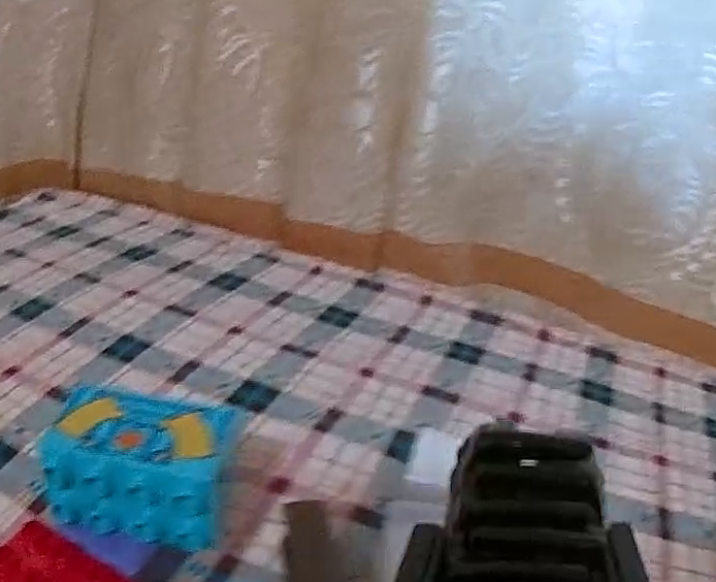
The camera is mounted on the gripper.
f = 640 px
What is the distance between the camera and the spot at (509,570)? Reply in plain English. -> Maybe 8.8 cm.
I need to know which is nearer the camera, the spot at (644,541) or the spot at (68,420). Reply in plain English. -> The spot at (68,420) is in front.
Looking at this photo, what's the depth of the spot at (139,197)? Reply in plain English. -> Around 53.7 cm.
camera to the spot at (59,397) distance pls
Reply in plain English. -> Its depth is about 28.7 cm.
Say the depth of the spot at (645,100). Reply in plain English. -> Looks like 38.2 cm.
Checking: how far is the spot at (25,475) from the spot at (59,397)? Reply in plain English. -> That's roughly 5.6 cm.
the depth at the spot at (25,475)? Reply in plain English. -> Approximately 23.6 cm.
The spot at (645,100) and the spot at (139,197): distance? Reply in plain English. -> 41.5 cm
